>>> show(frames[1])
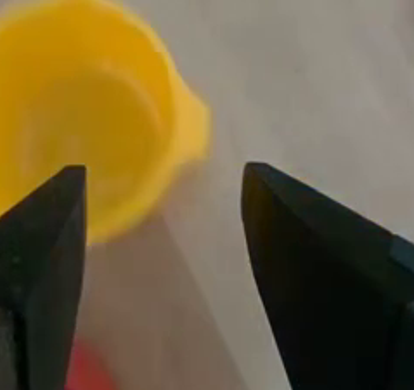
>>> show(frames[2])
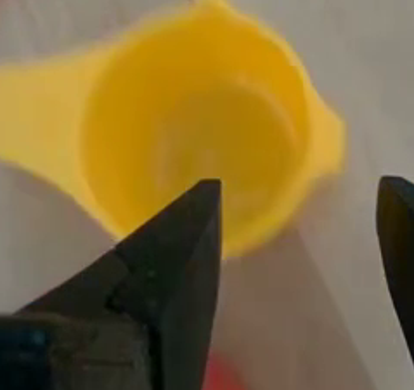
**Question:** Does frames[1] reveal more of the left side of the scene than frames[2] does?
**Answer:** no

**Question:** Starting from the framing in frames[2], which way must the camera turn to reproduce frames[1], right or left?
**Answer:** right

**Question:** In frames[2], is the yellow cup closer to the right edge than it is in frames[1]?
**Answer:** yes

